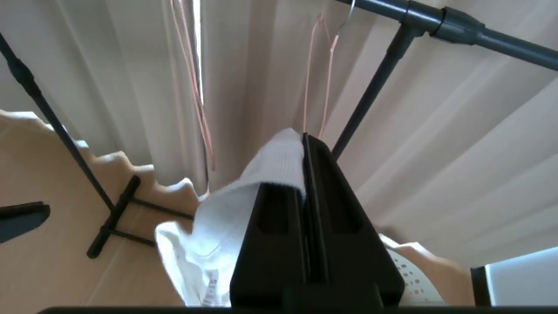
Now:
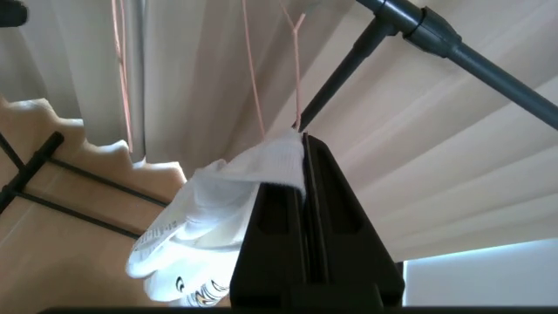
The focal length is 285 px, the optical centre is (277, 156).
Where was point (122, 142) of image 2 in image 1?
[186, 180]
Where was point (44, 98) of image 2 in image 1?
[121, 151]
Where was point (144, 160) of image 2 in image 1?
[207, 193]
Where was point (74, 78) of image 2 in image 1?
[147, 127]
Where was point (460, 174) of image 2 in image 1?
[525, 156]
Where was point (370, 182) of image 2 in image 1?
[427, 180]
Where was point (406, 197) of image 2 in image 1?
[470, 190]
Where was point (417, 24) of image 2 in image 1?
[440, 23]
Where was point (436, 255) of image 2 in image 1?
[520, 252]
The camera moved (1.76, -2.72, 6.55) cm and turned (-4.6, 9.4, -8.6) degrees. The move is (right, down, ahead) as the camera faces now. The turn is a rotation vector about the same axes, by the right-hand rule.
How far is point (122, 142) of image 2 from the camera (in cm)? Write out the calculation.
In image 1: (186, 180)
Lens distortion: small
With the camera's turn undone = (186, 180) rotated by (4.6, -9.4, 8.6) degrees = (130, 139)
Shift in x = 130 − 122 = 8 px, too small to triangulate
Depth ≈ 131.3 cm
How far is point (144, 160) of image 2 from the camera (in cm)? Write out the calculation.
In image 1: (207, 193)
Lens distortion: small
With the camera's turn undone = (207, 193) rotated by (4.6, -9.4, 8.6) degrees = (152, 156)
Shift in x = 152 − 144 = 8 px, too small to triangulate
Depth ≈ 129.8 cm
